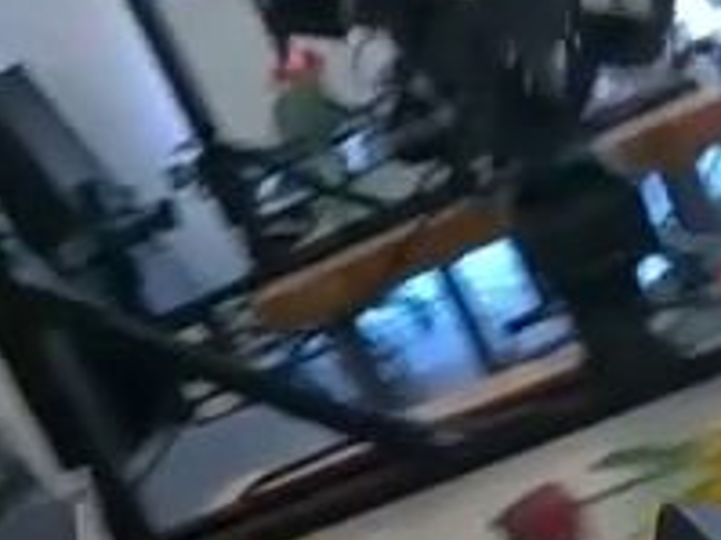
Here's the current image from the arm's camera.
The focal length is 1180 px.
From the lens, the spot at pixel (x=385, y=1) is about 0.555 metres away.
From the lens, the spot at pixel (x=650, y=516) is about 0.586 metres away.
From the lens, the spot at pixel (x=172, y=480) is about 0.842 metres away.
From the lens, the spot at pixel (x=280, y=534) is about 0.798 metres away.
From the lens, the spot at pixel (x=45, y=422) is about 0.787 metres away.
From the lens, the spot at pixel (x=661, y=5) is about 0.556 metres away.
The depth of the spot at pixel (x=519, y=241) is 0.732 metres.
